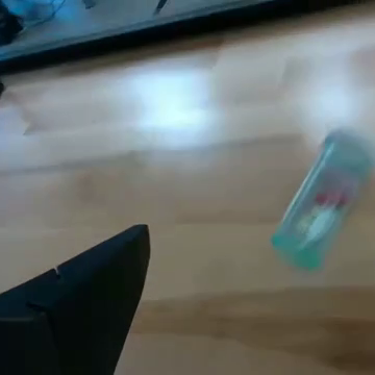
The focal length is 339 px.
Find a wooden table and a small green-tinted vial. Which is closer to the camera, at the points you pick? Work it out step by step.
Wooden table: at (169, 125), depth ≈ 23.3 cm
Small green-tinted vial: at (323, 213), depth ≈ 15.5 cm
Compare the depths: 15.5 < 23.3
Answer: small green-tinted vial
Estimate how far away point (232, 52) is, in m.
0.263
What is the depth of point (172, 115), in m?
0.239
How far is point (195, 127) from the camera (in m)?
0.224
